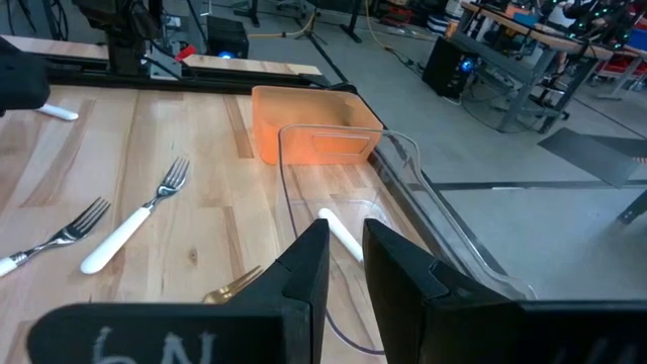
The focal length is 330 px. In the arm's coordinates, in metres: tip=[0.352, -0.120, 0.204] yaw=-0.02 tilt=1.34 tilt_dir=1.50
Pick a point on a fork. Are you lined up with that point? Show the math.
Fork: at (99, 257)
Where the gripper would land, going straight down: below the picture
Offset right in the picture: about -0.176 m
Offset up in the picture: about 0.126 m
Picture right, in the arm's axes = (cos(yaw), sin(yaw)) = (cos(-0.02), sin(-0.02)) = (1.000, -0.020)
Picture up, in the arm's axes = (-sin(yaw), cos(yaw)) = (0.020, 1.000)
Move = offset right * picture right + offset up * picture up = -0.176 * (1.000, -0.020) + 0.126 * (0.020, 1.000) = (-0.173, 0.130) m
Target = tip + move = (0.352, -0.120) + (-0.173, 0.130) = (0.179, 0.010) m
Length of the move = sqrt((-0.173)^2 + 0.130^2) = 0.216 m
Lined up (within 0.02 m)? 0.216 >= 0.02, so no
